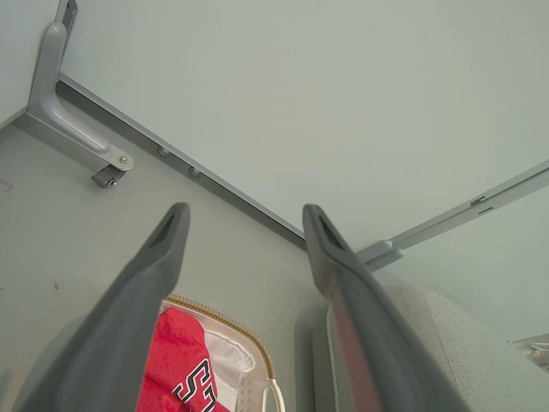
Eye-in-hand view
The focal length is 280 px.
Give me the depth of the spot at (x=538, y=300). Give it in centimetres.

109.7

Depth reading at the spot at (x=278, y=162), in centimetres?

67.3

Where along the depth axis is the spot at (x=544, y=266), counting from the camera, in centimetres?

95.1

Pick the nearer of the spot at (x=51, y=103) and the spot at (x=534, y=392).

spot at (x=51, y=103)

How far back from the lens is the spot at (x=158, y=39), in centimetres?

47.4

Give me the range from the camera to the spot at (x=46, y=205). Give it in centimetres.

45.1

